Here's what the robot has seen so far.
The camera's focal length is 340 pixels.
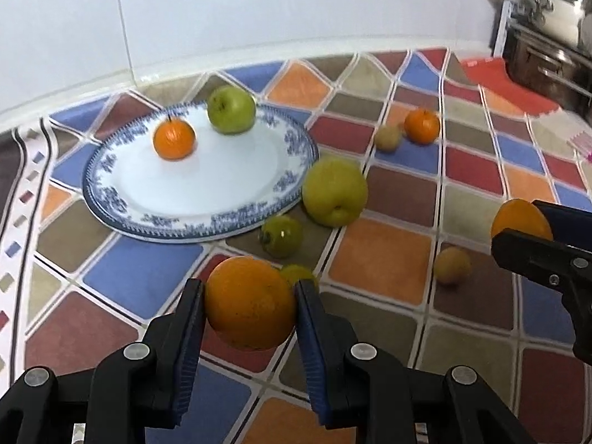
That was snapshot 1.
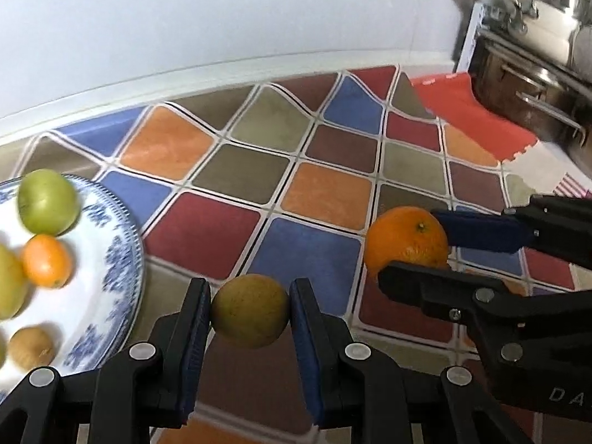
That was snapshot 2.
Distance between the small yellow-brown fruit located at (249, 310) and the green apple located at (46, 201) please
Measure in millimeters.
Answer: around 168mm
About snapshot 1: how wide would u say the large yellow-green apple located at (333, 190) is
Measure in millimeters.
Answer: around 48mm
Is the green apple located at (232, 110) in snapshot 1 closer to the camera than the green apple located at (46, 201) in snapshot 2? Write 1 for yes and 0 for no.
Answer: 0
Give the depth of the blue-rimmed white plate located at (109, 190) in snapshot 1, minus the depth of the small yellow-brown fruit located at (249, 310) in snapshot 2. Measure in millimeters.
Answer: 168mm
